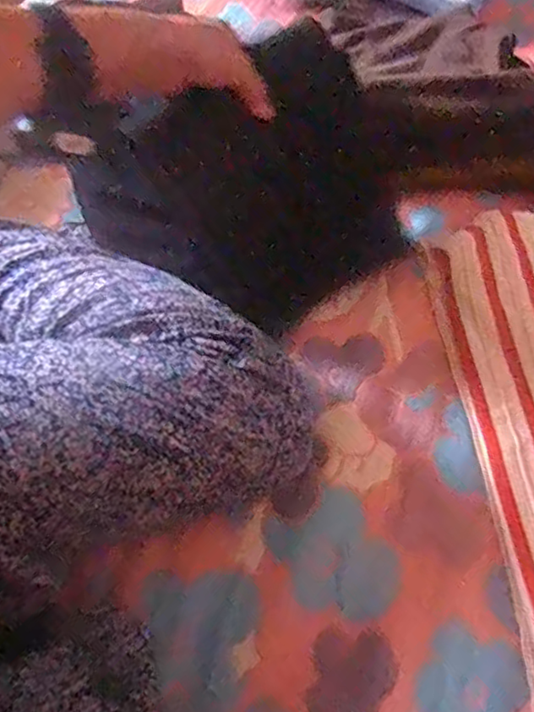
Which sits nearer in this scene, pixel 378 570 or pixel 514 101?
pixel 378 570

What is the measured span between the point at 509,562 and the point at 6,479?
0.386m

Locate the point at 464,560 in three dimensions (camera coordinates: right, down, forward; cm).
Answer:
(16.3, 16.7, 51.7)

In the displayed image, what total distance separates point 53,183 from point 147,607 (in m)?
0.439

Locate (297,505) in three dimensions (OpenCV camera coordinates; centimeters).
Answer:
(2.7, 12.5, 53.4)

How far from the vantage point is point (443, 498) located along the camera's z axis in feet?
1.773

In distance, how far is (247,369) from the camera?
46.6 centimetres

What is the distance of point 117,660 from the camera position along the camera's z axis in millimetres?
479

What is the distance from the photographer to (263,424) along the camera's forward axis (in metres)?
0.461

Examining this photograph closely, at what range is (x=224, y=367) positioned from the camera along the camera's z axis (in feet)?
1.513

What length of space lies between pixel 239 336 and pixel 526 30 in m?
0.612

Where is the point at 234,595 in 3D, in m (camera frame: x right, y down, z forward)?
(-0.025, 0.190, 0.513)

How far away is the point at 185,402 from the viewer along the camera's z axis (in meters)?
0.446

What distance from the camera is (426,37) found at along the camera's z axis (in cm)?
66.4

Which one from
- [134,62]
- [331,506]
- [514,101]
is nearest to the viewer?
[134,62]

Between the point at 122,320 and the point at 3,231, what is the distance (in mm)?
187

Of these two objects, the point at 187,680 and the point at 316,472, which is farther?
the point at 316,472

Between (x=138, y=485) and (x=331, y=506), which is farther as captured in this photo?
(x=331, y=506)

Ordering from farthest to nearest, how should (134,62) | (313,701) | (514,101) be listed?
1. (514,101)
2. (313,701)
3. (134,62)

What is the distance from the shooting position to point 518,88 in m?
0.605

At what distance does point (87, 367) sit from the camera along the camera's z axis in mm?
449

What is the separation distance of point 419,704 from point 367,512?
140 mm

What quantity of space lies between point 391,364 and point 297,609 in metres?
0.227
